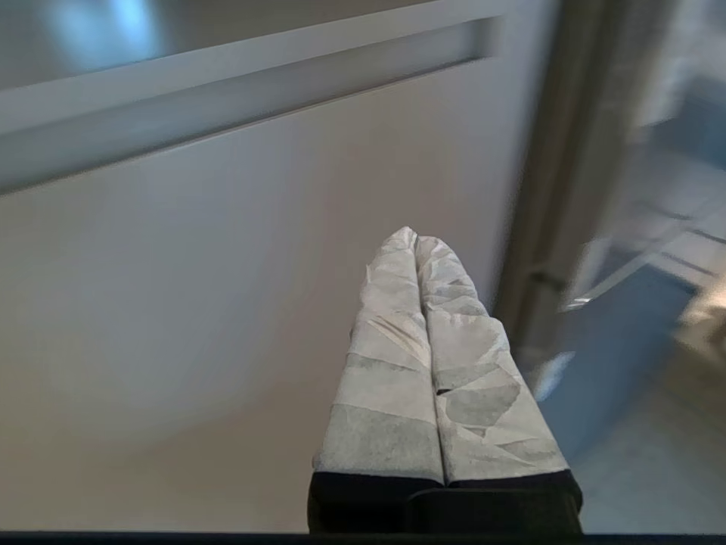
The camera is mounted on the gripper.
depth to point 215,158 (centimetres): 28.5
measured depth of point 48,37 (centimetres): 24.6
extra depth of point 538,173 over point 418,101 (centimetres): 14.4
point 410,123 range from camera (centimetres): 35.9
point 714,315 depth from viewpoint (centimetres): 153.0
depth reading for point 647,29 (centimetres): 37.0
